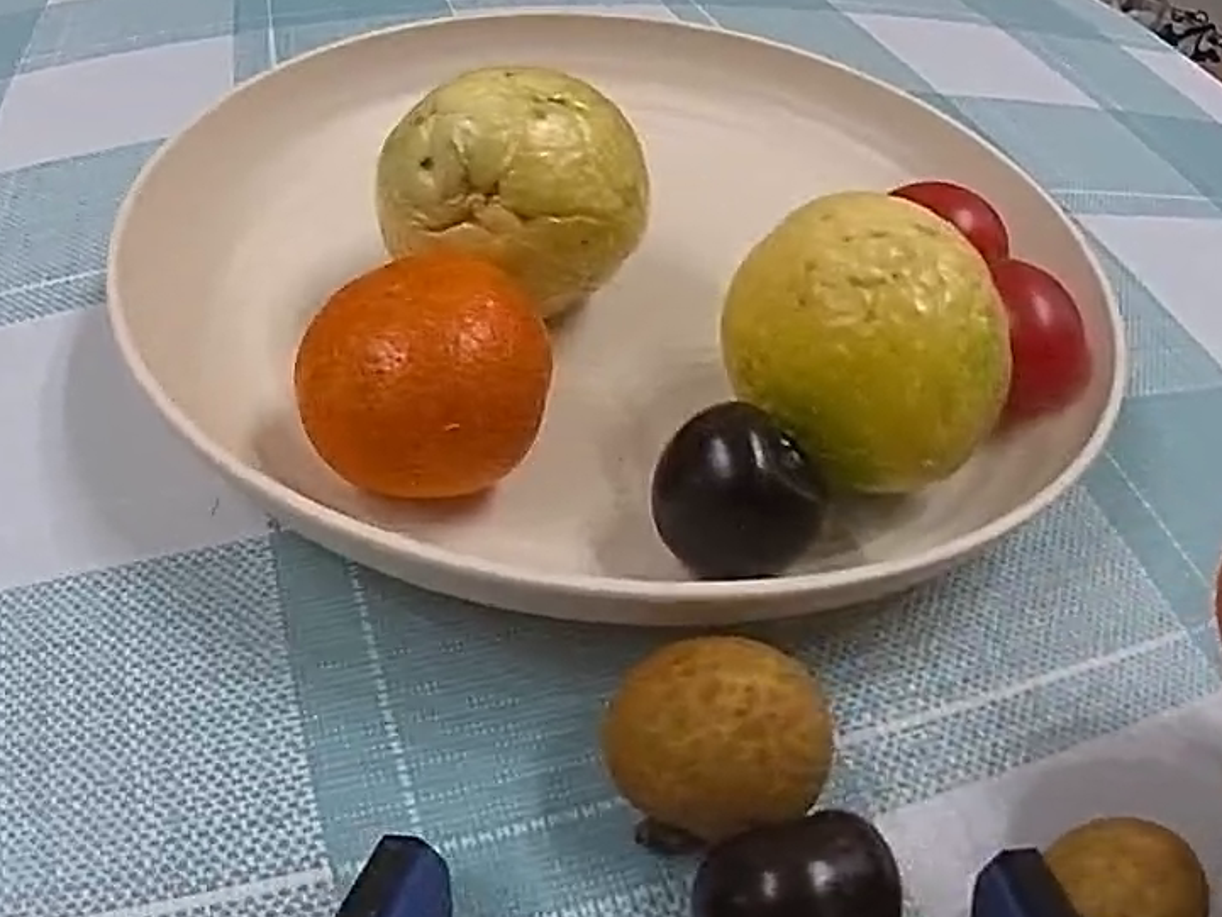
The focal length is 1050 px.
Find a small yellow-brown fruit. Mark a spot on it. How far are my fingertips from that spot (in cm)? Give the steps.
Where the fingertips would meet: pixel (705, 862), depth ≈ 13.1 cm
Small yellow-brown fruit: pixel (714, 741), depth ≈ 12.3 cm
Ahead = object depth - fingertip depth = 12.3 - 13.1 = -0.8 cm
Right of the fingertips ≈ 0.1 cm
Down from the fingertips ≈ -1.7 cm
Distance = √(ahead² + right² + down²) = √((-0.8)² + 0.1² + (-1.7)²) = 1.9 cm
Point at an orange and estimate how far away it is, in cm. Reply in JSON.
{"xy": [421, 373], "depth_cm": 14.2}
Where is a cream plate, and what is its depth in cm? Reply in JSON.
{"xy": [243, 221], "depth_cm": 19.8}
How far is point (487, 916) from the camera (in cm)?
12.9
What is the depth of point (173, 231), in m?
0.178
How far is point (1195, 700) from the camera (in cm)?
17.1
